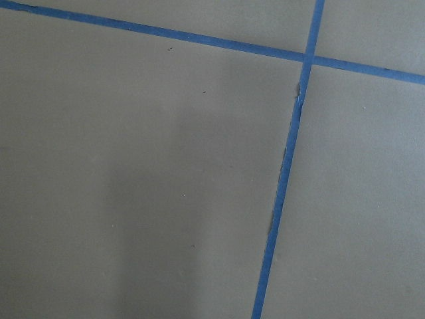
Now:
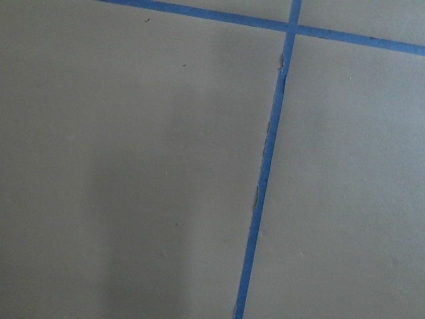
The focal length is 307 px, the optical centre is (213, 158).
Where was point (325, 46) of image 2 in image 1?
[340, 77]
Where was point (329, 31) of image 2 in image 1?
[345, 62]
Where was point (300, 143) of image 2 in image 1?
[315, 170]
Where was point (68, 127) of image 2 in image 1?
[91, 149]
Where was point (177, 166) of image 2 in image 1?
[195, 189]
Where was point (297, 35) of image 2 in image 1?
[313, 65]
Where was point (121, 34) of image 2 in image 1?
[145, 61]
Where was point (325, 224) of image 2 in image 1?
[339, 249]
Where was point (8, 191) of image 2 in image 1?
[31, 208]
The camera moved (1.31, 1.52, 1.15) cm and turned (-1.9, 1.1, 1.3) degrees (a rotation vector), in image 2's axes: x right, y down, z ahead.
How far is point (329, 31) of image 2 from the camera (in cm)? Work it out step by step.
In image 1: (345, 62)
Lens distortion: small
With the camera's turn undone = (345, 62) rotated by (1.9, -1.1, -1.3) degrees = (337, 49)
Shift in y = 49 - 31 = 18 px
Pixels from centre = 49 - 158 = -109 px
Depth = (focal length · move down - pixels from centre · move ahead) / shift = (307 · 1.52 - (-109) · 1.15) / 18 = (466.64 - (-125.35)) / 18 = 591.99 / 18 = 32.9 cm
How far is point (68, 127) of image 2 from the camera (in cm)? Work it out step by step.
In image 1: (91, 149)
Lens distortion: small
With the camera's turn undone = (91, 149) rotated by (1.9, -1.1, -1.3) degrees = (84, 142)
Shift in x = 84 - 68 = 16 px
Pixels from centre = 84 - 213 = -129 px
Depth = (focal length · move right - pixels from centre · move ahead) / shift = (307 · 1.31 - (-129) · 1.15) / 16 = (402.17 - (-148.35)) / 16 = 550.52 / 16 = 34.4 cm
